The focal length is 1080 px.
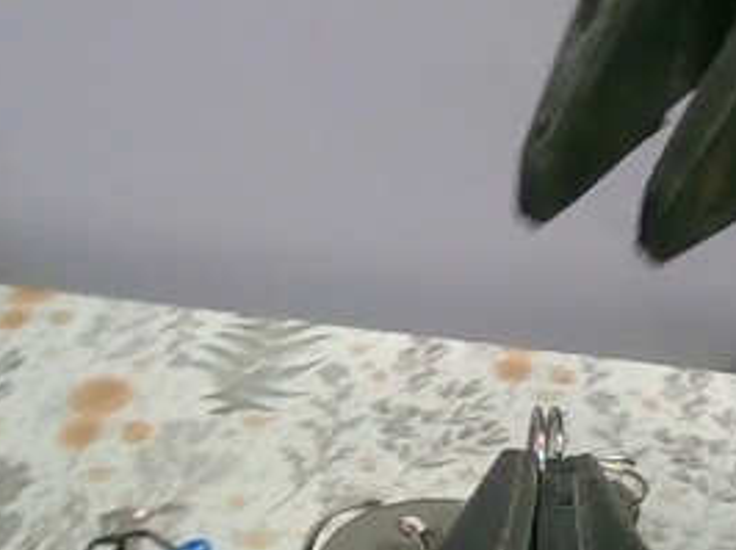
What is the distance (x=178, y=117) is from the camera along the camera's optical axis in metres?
0.884

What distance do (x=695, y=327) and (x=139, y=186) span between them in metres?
0.469

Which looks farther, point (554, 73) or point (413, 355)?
point (413, 355)

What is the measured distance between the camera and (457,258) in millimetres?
870

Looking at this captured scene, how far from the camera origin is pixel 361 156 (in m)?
0.850

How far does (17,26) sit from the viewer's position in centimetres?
88.9

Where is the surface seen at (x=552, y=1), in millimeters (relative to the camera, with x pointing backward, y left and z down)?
(-736, -126, -187)

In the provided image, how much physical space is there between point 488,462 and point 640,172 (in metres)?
0.245

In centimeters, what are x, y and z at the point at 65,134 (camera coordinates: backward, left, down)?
(-92.8, 23.8, -11.2)

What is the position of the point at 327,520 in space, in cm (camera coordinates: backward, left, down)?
(-67.6, 2.4, 15.3)

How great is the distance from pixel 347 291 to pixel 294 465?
21.8cm

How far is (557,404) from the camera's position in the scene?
2.525 feet

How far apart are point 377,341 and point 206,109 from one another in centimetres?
22.2

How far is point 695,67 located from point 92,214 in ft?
2.693

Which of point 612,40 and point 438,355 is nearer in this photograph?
point 612,40

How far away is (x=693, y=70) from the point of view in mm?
196

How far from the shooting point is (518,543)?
0.105 m

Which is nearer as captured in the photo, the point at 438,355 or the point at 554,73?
the point at 554,73

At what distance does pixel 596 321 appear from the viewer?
33.97 inches

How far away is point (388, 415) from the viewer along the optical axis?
0.775m

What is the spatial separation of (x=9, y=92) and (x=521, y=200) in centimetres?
82.7
